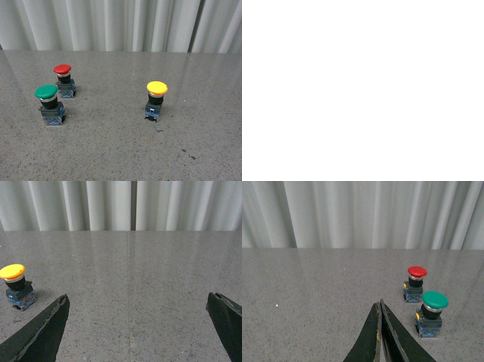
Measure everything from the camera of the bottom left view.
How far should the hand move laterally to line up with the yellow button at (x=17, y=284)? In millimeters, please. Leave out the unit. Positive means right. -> -175
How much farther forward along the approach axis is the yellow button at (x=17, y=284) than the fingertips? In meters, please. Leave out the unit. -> 0.145
